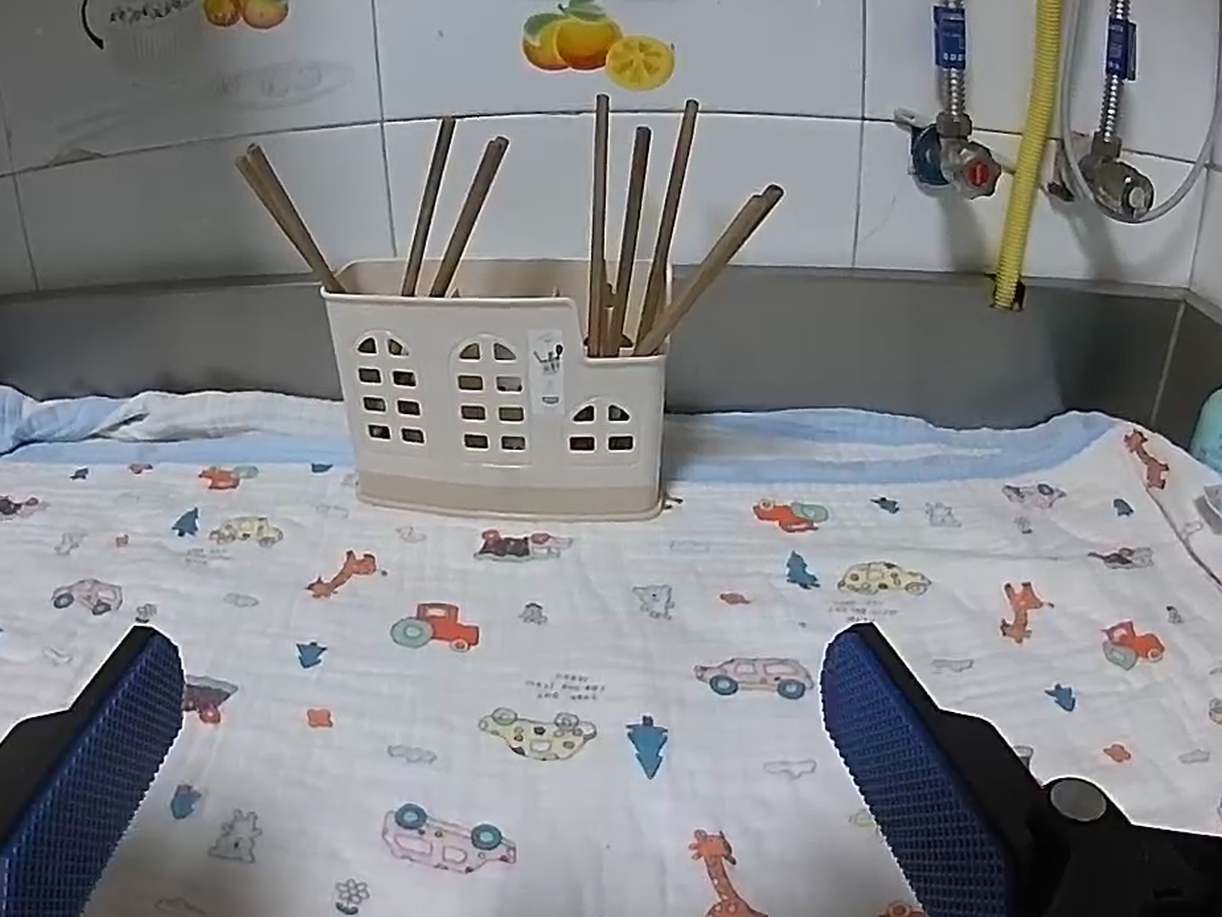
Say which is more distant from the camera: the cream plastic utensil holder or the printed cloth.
the cream plastic utensil holder
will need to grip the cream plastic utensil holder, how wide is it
18.9 cm
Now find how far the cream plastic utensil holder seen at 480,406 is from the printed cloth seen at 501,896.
27.0 cm
